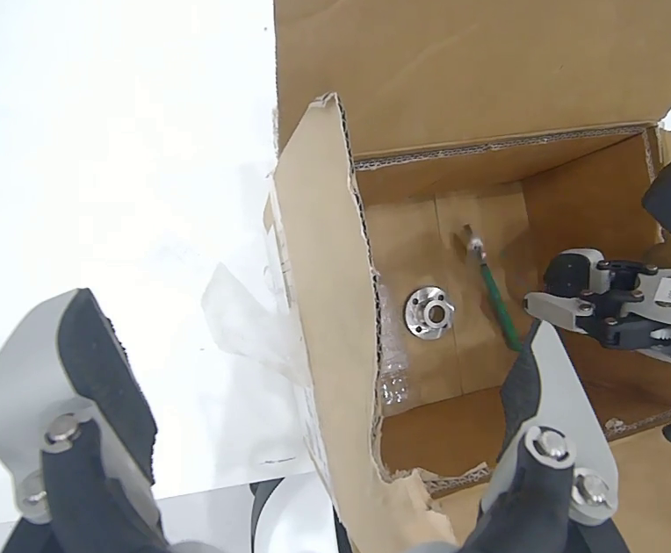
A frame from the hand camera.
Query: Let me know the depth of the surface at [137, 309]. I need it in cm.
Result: Approx. 39.0 cm.
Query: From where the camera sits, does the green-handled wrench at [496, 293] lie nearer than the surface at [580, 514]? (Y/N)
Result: N.
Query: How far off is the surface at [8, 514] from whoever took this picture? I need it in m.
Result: Approx. 0.351 m.
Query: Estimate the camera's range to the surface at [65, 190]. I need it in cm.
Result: Approx. 37.9 cm.
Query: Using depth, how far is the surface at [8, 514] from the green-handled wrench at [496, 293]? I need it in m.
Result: Approx. 0.535 m.
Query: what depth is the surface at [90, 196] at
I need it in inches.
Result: Approx. 15.1 in.
